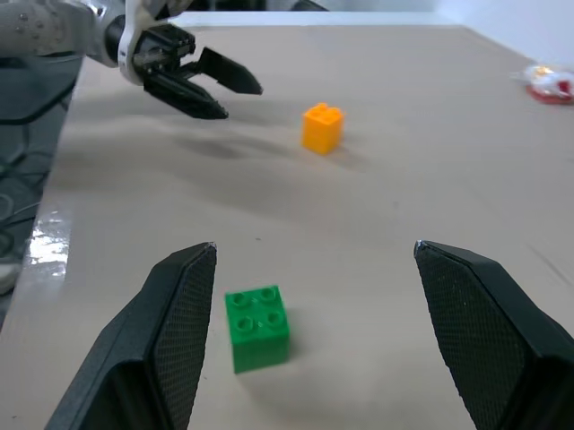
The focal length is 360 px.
[request] I'd like to know how much farther point (x=550, y=75) is than point (x=309, y=351) from where the camera is. In metres, please. Return JSON.
[reply] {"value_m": 0.313}
[request] Say how much deeper point (x=314, y=116) sits than the green cube at pixel (x=256, y=326). In metres, please. Return JSON.
[reply] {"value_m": 0.170}
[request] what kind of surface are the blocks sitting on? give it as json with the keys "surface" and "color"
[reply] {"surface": "smooth tabletop", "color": "light grey-beige"}
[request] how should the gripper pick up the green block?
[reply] center the jaws around it and close them gently on two opposite sides.
[request] Give the depth of point (x=197, y=304) relative to the camera. In metres, please. Return JSON.
[reply] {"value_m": 0.083}
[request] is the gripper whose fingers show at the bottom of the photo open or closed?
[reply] it's open, with its two black fingers spread wide apart.
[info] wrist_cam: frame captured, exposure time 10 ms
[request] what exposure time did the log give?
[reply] 10 ms
